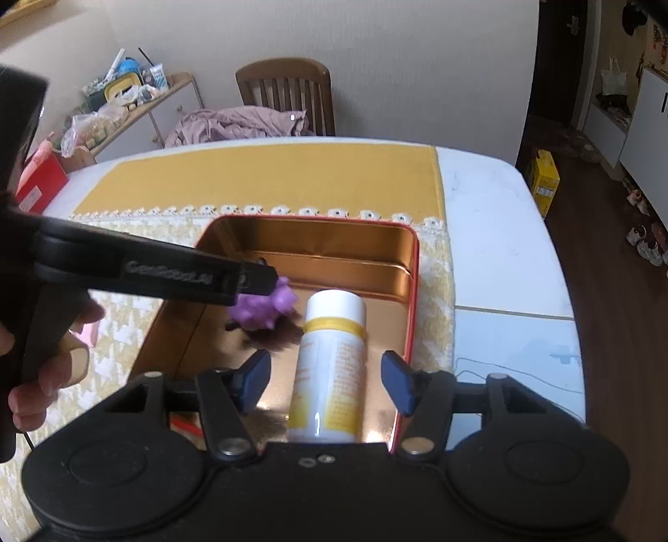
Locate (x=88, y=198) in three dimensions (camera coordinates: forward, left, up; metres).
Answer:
(0.504, 0.514, 0.187)

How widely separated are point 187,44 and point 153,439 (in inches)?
54.12

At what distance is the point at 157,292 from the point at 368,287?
20.4cm

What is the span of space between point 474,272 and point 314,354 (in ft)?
0.60

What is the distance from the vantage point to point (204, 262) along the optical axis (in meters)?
0.12

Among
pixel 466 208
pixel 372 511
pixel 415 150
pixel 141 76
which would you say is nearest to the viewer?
pixel 372 511

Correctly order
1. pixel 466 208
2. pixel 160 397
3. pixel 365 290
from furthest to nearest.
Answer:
1. pixel 466 208
2. pixel 365 290
3. pixel 160 397

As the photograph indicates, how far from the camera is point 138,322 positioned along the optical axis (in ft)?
0.95

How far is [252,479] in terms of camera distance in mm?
48

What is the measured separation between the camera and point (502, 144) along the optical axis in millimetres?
983

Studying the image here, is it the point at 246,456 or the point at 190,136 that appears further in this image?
the point at 190,136

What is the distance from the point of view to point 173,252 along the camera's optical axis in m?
0.10

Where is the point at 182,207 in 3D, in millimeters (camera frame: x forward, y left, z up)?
(402, 207, 112)

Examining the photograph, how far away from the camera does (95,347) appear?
0.908 ft

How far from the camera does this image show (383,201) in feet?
1.15

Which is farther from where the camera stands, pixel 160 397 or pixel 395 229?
pixel 395 229

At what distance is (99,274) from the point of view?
8.0cm

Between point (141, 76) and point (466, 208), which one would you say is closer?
point (466, 208)

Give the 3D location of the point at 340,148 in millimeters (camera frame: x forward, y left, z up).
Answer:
(431, -19, 204)

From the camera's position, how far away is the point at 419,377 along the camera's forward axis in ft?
0.32

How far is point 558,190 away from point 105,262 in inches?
80.88

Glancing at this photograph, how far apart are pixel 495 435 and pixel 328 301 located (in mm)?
165

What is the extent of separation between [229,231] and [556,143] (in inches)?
101.05
